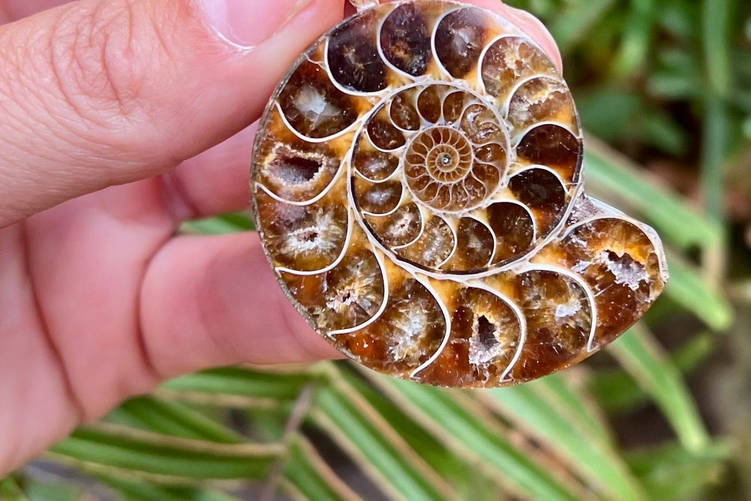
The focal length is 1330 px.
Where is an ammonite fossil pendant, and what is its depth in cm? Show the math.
Pixel: (442, 202)
Opposite edges: (305, 53), (588, 354)
Size in pixels = √((588 - 305)² + (354 - 53)²) = 413 px
Physical size ≈ 4.1 cm
Distance from the camera = focal length · physical size / size in pixels = 1330 · 4.1 / 413 = 13.2 cm
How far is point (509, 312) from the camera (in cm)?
13.4
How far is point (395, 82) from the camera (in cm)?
13.1
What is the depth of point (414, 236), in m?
0.133
